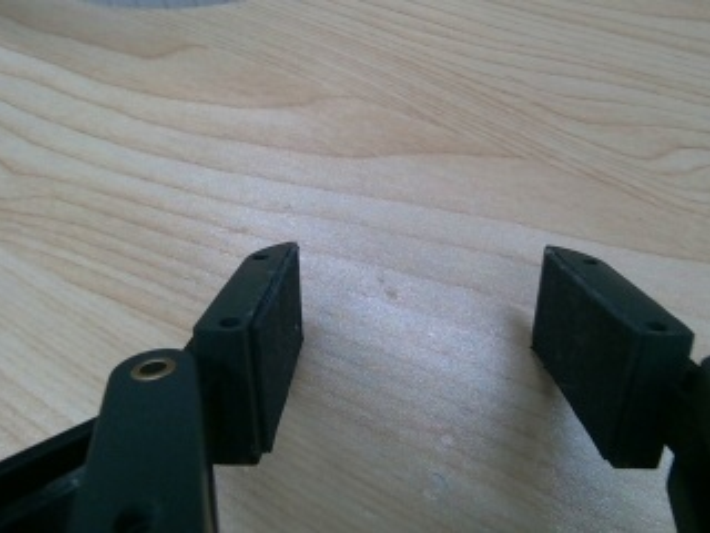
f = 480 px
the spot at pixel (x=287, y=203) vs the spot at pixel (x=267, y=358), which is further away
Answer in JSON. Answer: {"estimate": "spot at pixel (x=287, y=203)"}
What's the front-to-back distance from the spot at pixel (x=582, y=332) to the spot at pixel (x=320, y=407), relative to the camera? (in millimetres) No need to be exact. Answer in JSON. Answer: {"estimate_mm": 25}
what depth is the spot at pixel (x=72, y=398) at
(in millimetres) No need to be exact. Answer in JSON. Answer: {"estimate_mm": 105}
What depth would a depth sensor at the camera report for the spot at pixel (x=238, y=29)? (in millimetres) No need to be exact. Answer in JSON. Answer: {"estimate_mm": 163}
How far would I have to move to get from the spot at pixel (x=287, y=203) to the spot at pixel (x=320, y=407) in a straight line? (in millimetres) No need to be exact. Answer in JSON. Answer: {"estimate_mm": 54}
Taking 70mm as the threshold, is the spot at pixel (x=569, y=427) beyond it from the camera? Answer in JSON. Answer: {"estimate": true}
